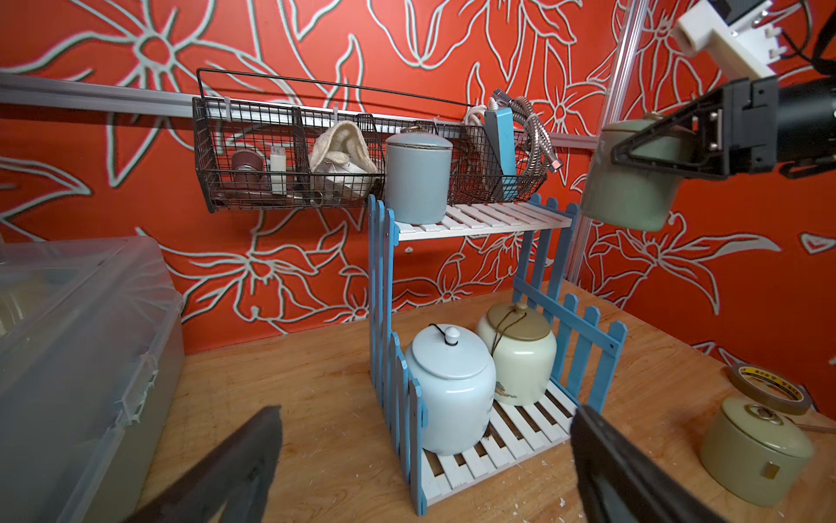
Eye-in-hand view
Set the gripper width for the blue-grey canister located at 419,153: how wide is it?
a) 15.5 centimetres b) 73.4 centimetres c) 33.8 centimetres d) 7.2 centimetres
d) 7.2 centimetres

